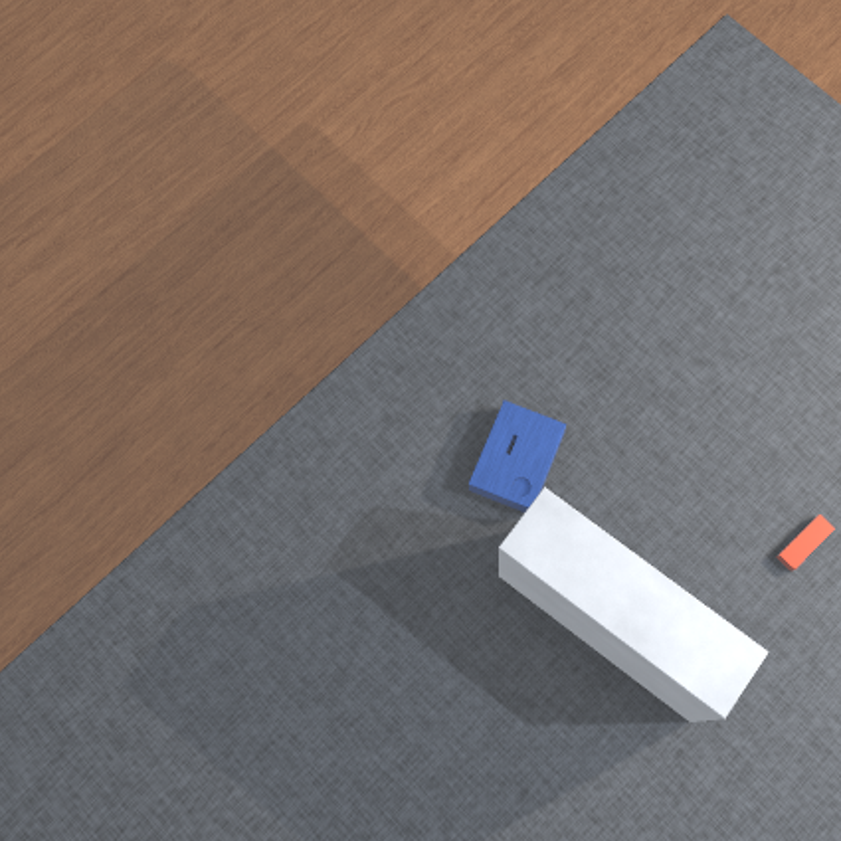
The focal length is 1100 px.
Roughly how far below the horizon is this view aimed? 73°
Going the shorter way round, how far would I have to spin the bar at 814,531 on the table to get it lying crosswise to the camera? 42°
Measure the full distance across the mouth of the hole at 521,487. 20 mm
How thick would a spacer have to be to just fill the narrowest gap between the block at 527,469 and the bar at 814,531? 258 mm
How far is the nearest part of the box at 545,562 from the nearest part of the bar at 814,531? 121 mm
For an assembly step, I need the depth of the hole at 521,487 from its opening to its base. 4 mm
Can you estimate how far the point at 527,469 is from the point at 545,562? 193 mm
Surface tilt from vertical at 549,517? 90°
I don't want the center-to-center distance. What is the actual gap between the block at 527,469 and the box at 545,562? 12 mm
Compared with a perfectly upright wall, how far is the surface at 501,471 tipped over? 90°
